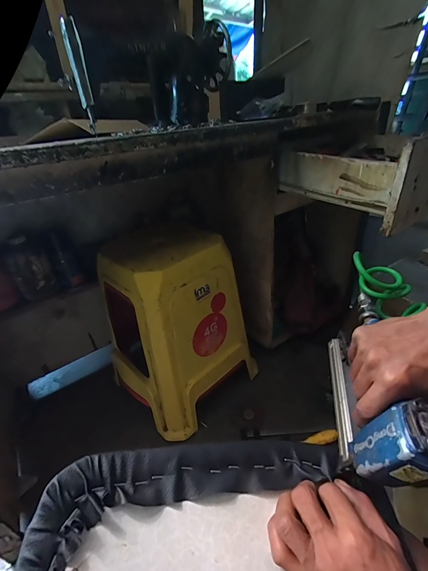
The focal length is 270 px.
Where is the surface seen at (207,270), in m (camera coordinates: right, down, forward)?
(-0.014, -0.036, 0.642)

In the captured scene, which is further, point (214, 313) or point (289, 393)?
point (289, 393)

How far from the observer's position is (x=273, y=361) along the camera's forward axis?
0.939 metres

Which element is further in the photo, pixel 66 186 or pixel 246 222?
pixel 246 222

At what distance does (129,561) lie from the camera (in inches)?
8.88

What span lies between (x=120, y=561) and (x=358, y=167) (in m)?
0.617

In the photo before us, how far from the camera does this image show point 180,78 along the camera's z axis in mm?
597

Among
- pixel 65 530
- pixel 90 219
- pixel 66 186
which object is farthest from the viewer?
pixel 90 219

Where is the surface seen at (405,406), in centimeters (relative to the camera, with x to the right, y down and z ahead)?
(17.1, 10.8, 24.5)

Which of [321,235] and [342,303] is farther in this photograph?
[342,303]

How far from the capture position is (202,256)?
24.47 inches

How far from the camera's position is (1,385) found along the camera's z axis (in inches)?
30.57

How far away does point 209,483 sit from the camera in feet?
0.911

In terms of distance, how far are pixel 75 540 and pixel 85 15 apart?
1290 millimetres

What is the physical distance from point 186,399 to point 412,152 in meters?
0.676

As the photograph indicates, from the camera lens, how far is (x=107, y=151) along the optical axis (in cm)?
39.7

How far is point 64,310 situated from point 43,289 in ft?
0.563

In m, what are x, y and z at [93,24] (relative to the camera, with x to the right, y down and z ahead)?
(-0.393, -0.851, 0.889)

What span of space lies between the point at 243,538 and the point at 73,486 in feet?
0.547

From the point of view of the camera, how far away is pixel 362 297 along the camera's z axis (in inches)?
16.03

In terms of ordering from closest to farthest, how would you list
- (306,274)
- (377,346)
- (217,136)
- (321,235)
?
1. (377,346)
2. (217,136)
3. (321,235)
4. (306,274)

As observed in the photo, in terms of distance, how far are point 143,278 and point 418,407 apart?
18.49 inches

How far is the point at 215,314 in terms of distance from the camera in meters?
0.693
